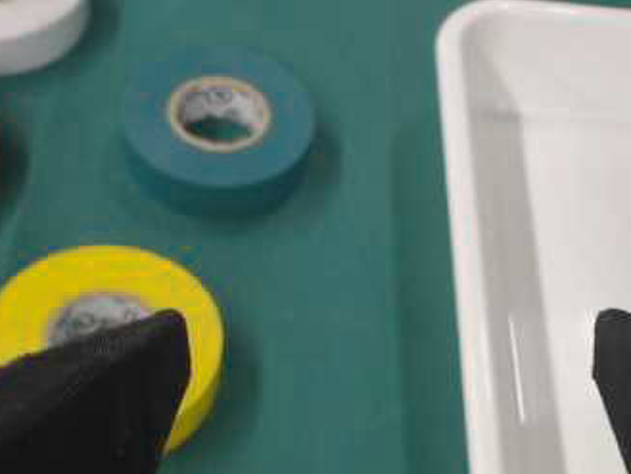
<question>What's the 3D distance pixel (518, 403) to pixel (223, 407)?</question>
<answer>3.9 inches</answer>
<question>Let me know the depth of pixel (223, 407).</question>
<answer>15.9 inches</answer>
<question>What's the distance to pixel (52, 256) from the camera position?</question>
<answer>16.2 inches</answer>
